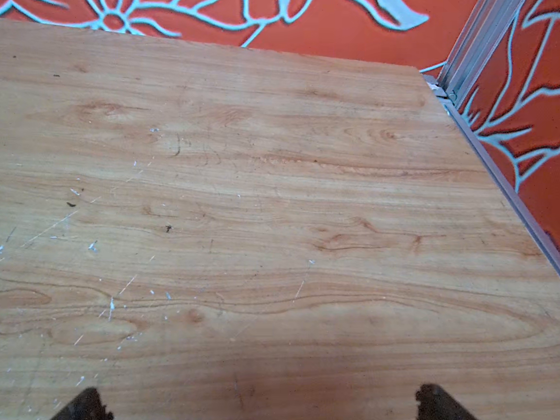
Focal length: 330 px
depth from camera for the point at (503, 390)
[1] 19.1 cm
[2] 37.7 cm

[1] 19.1 cm

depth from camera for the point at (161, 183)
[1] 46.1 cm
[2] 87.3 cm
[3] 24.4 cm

[3] 24.4 cm

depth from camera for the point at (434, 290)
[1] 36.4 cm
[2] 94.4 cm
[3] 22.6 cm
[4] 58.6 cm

[3] 22.6 cm

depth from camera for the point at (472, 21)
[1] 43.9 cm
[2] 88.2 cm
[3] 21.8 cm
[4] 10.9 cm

[1] 43.9 cm

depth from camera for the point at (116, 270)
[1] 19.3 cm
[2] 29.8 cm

[1] 19.3 cm

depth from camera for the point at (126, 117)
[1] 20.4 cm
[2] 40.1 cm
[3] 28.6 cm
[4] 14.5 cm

[3] 28.6 cm

